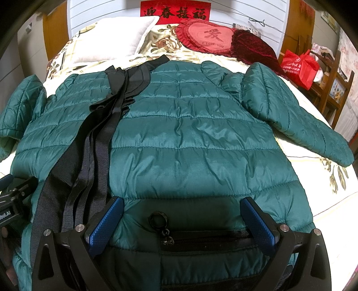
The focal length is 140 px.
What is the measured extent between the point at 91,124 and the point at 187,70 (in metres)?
0.221

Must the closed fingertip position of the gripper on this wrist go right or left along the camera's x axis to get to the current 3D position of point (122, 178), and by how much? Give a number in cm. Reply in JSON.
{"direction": "left", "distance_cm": 4.7}

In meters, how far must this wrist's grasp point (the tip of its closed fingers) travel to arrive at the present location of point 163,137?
0.060

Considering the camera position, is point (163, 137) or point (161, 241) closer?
point (161, 241)

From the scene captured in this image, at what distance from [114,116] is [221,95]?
0.157 m

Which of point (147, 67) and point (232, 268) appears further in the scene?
point (147, 67)

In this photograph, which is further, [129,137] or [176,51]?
[176,51]

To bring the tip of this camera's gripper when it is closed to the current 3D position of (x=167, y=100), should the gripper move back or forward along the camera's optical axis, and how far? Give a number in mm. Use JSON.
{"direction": "forward", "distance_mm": 49}

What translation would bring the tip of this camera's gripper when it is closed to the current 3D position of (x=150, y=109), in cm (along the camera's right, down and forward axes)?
(-3.8, -9.8, 3.2)

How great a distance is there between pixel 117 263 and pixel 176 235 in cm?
4.7

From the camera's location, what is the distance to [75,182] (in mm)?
95

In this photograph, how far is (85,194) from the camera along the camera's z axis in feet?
0.294

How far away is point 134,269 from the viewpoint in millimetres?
64

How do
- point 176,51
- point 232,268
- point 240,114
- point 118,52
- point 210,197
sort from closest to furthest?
point 232,268 → point 210,197 → point 240,114 → point 118,52 → point 176,51

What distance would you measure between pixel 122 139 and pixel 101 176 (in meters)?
0.044

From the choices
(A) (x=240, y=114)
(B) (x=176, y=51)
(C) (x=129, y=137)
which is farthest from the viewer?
(B) (x=176, y=51)

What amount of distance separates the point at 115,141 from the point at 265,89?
23.1 centimetres

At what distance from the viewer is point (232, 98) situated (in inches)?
7.47

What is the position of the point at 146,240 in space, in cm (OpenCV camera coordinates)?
(-2.2, 5.5, 8.0)

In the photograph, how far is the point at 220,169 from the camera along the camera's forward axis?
0.380 ft

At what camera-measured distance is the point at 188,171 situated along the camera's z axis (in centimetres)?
11.3

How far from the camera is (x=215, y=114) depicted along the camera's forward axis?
0.165 metres

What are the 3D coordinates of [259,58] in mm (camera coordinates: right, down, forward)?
(543, -686, 634)

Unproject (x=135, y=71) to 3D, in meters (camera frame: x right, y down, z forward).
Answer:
(-0.090, -0.178, 0.228)

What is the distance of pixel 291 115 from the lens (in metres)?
0.162

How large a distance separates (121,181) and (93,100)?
0.168 metres

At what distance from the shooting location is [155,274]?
6.4 cm
